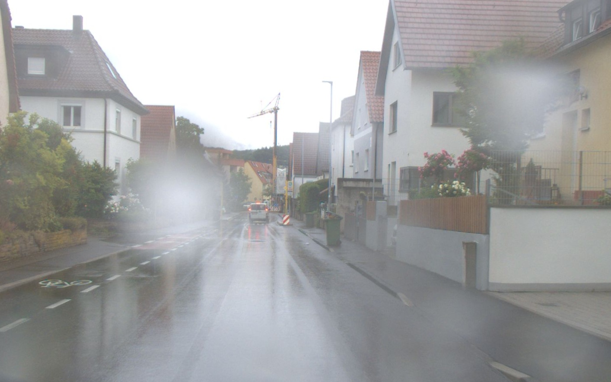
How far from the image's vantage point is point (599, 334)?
8288 millimetres

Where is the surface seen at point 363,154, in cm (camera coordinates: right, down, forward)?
(362, -220, 4400)

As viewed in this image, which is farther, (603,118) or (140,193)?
(140,193)

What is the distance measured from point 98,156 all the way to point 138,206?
3770 millimetres

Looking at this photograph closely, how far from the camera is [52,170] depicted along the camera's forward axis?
61.5ft

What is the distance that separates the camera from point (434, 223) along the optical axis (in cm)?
1616

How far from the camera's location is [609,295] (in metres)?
11.6

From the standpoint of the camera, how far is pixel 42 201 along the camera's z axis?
19.4 meters

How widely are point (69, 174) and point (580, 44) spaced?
14820mm

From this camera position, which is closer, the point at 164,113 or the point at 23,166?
the point at 23,166

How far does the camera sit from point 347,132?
5792 centimetres

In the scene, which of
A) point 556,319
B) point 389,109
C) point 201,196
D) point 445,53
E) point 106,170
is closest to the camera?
point 556,319

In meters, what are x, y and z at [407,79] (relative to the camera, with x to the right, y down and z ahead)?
(4.28, -4.47, 29.65)

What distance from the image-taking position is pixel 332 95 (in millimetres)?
40599

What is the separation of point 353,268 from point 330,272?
9167 millimetres

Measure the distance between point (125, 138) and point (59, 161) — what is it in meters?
22.0

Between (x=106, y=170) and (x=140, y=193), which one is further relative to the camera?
(x=140, y=193)

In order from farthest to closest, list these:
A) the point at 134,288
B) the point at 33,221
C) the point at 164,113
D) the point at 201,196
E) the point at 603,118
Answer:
the point at 201,196
the point at 164,113
the point at 134,288
the point at 33,221
the point at 603,118

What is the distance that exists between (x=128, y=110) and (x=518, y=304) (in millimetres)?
35075

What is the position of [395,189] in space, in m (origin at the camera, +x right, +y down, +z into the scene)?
(4.19, -0.05, 32.85)

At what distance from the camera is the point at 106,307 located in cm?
3769

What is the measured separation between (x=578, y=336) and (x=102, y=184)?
30.9 m

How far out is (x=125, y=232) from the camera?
35.4 m
